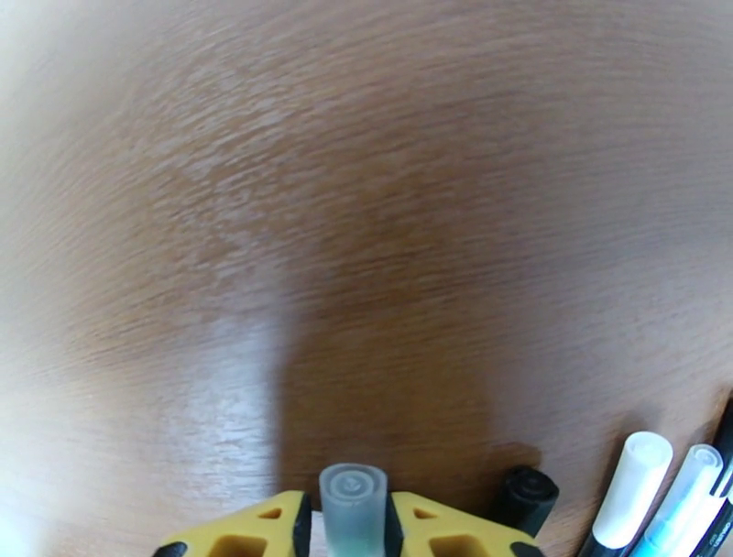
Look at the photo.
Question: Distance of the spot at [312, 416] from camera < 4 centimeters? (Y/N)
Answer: N.

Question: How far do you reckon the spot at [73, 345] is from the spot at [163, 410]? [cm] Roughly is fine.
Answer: Approx. 4 centimeters.

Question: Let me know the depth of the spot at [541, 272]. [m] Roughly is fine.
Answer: Approx. 0.07 meters.

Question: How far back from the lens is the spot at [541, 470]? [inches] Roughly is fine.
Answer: Approx. 3 inches.

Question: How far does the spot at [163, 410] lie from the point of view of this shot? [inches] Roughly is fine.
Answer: Approx. 4 inches.

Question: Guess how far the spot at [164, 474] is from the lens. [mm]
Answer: Approx. 97 millimeters.

